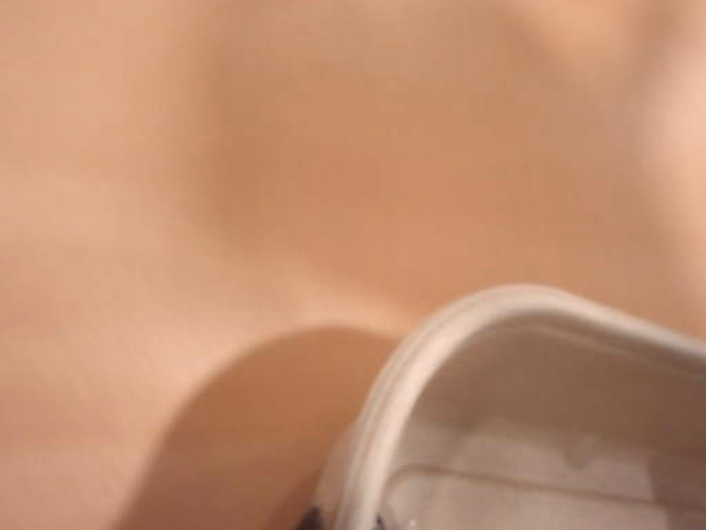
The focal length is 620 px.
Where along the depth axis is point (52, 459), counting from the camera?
Roughly 0.133 m.
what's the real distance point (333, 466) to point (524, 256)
Somewhere around 0.082 m.
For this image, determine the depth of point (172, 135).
The camera is 0.151 m from point (172, 135).
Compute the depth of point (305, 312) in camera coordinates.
0.155 m.
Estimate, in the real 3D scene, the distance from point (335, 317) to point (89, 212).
Roughly 0.061 m in a straight line.
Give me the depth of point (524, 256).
About 0.180 m.
